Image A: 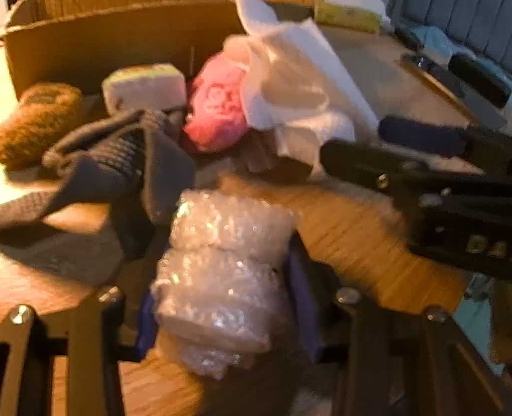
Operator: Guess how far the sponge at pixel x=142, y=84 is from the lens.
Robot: I'd estimate 15.1 cm.
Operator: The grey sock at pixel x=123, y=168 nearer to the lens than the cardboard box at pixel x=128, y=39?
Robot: yes
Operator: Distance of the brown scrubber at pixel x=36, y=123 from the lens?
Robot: That's 13.2 cm.
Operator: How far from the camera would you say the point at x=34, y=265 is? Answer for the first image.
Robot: Roughly 11.4 cm from the viewpoint.
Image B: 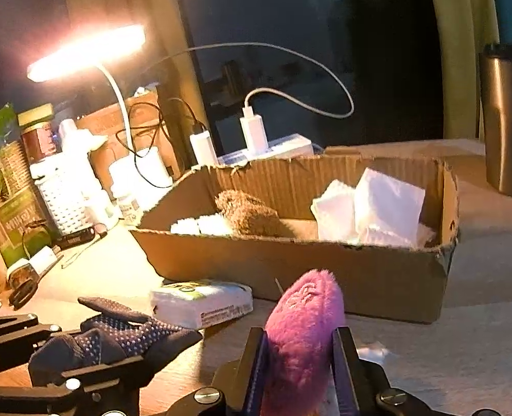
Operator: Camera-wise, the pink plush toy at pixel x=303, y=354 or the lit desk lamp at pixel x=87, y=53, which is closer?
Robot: Going with the pink plush toy.
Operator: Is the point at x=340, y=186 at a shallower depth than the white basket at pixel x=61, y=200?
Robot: yes
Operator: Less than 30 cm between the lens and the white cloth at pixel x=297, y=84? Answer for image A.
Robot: yes
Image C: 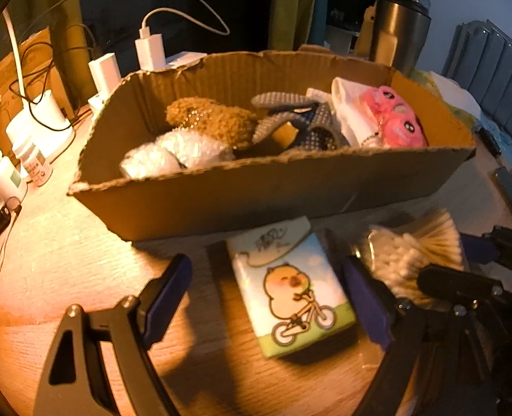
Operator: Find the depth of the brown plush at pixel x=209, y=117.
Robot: The depth is 13.5 cm.
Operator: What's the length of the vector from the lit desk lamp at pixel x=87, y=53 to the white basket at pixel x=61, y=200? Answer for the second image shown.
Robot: 23.7 cm
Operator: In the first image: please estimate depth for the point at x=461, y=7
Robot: About 137.3 cm.
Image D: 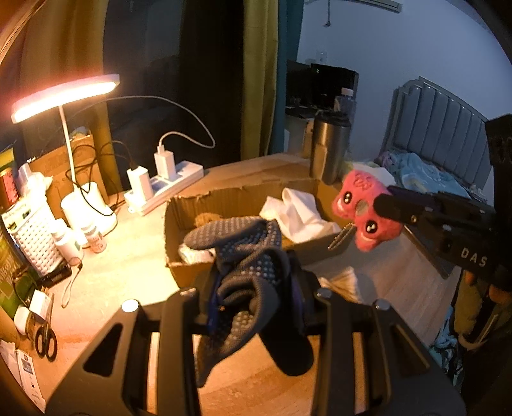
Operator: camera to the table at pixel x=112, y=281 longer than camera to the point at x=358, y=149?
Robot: no
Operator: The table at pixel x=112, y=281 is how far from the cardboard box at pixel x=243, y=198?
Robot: The distance is about 24.8 cm.
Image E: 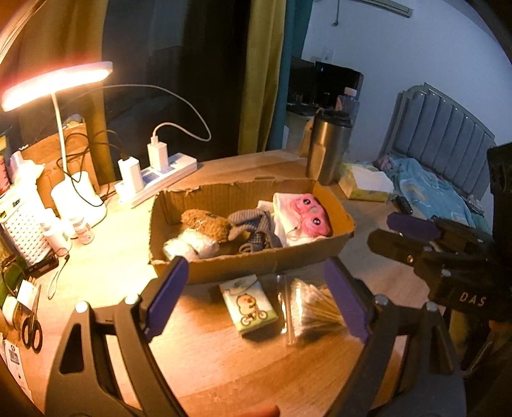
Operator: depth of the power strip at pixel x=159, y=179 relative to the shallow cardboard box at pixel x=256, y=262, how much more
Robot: About 14.9 cm further away.
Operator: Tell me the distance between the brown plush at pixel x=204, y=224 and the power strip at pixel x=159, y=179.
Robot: About 17.8 cm apart.
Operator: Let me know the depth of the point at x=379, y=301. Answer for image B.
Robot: The point at x=379, y=301 sits about 18.2 cm away.
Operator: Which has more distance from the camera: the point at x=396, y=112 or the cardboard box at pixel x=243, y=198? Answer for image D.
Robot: Probably the point at x=396, y=112.
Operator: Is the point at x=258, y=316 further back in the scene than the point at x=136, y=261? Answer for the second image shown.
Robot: no
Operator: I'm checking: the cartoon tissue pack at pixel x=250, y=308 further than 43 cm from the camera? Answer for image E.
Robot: no
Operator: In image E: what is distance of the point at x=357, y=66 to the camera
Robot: 136.6 cm, roughly.
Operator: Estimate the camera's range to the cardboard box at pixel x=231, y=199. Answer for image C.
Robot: Roughly 9.2 cm from the viewpoint.
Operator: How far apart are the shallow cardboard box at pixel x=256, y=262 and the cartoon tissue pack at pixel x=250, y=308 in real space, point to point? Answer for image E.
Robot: They're about 5.2 cm apart.
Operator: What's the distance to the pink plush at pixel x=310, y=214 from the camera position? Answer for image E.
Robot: Its depth is about 28.9 cm.
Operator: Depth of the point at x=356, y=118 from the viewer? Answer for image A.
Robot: The depth is 17.9 cm.
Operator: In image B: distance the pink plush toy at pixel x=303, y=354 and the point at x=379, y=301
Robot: Roughly 9.9 cm in a straight line.
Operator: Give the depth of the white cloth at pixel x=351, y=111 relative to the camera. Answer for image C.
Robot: I'd estimate 15.7 cm.
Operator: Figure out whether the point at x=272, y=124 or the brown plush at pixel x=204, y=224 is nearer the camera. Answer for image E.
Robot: The brown plush at pixel x=204, y=224 is the nearer one.
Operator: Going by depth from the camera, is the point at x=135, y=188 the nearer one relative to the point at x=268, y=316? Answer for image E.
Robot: no
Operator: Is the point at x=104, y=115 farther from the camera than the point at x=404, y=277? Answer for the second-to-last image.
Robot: yes
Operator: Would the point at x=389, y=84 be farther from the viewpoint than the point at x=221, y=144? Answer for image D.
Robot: yes
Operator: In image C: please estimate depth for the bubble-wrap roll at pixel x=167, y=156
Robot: The depth is 11.5 cm.
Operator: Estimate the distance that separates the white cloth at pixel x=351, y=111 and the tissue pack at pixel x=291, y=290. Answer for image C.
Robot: Around 15.1 cm, point to point.
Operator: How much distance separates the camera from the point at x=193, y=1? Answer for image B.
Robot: 68.3 cm or so.
